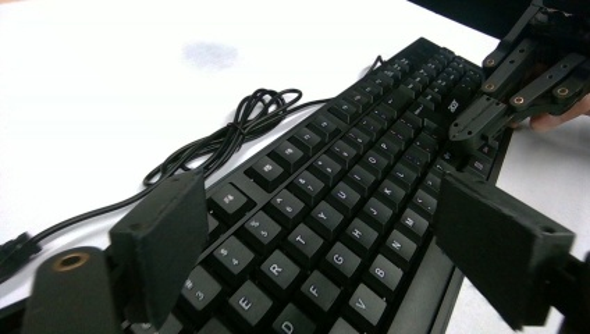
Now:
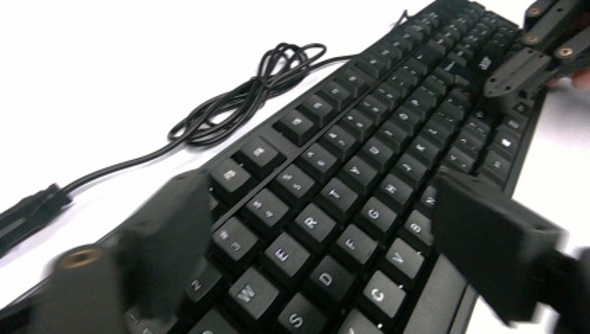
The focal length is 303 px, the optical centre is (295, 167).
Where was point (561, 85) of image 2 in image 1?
[524, 125]
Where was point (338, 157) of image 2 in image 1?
[307, 202]
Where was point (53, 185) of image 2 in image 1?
[24, 234]
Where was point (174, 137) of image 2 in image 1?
[150, 182]
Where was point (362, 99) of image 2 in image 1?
[332, 144]
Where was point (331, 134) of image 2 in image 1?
[301, 180]
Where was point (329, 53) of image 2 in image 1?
[304, 98]
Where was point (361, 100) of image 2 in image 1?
[331, 145]
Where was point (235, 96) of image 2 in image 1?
[212, 141]
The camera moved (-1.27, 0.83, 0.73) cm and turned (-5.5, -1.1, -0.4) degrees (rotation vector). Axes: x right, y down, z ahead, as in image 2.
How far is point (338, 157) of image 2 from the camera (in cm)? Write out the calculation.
Same point in image 1: (307, 202)
Lens distortion: small
Corrected for the turn = (307, 202) rotated by (5.5, 1.1, 0.4) degrees = (313, 173)
Shift in x = 313 − 338 = -25 px
Pixels from centre = 313 − 295 = 18 px
Depth = (focal length × move right − pixels from centre × move ahead) ÷ shift = (303 × (-1.27) − 18 × 0.73) ÷ (-25) = (-384.81 − 13.14) ÷ (-25) = -397.95 ÷ (-25) = 15.9 cm
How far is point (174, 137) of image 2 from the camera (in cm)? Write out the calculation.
Same point in image 1: (150, 182)
Lens distortion: small
Corrected for the turn = (150, 182) rotated by (5.5, 1.1, 0.4) degrees = (157, 152)
Shift in x = 157 − 174 = -17 px
Pixels from centre = 157 − 295 = -138 px
Depth = (focal length × move right − pixels from centre × move ahead) ÷ shift = (303 × (-1.27) − (-138) × 0.73) ÷ (-17) = (-384.81 − (-100.74)) ÷ (-17) = -284.07 ÷ (-17) = 16.7 cm
